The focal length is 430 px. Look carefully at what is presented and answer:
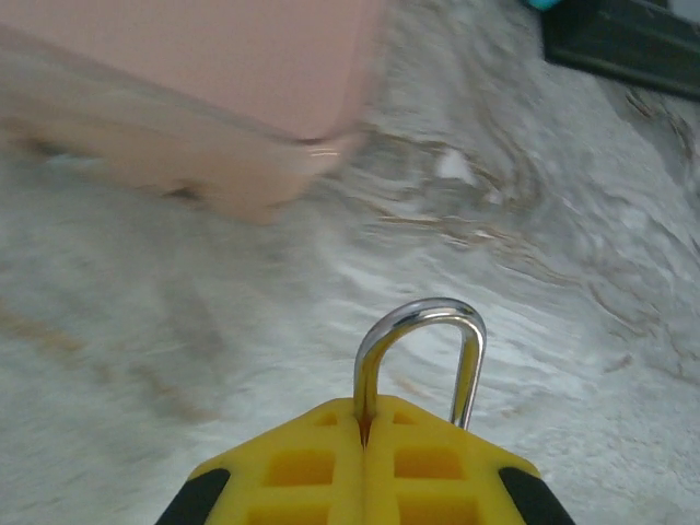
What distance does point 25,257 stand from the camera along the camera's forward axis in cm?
14.9

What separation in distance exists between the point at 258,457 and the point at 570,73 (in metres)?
0.291

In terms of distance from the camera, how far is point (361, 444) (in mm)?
70

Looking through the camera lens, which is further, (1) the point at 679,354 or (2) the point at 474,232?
(1) the point at 679,354

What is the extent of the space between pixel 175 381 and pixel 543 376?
17.8 cm

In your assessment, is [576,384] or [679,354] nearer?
[576,384]

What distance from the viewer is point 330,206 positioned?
0.194 metres

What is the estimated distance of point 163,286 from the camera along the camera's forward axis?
0.164 metres

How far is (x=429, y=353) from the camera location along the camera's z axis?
0.201m

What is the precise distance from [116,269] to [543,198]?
0.216 metres

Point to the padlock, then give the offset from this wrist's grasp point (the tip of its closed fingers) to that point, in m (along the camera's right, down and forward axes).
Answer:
(420,318), offset (0.011, -0.025, -0.015)

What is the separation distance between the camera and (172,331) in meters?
0.163

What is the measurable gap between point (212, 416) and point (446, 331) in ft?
0.363

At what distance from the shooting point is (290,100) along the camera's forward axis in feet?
0.334

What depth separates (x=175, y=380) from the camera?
161 mm

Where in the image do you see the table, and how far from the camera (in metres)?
[569, 327], 0.235 metres

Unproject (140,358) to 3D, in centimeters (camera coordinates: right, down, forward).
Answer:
(-8.0, 3.5, 15.8)

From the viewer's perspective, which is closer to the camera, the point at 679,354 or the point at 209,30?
the point at 209,30

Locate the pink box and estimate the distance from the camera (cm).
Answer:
[219,88], 9.6 cm

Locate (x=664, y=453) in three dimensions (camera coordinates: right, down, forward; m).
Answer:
(0.180, 0.111, 0.247)
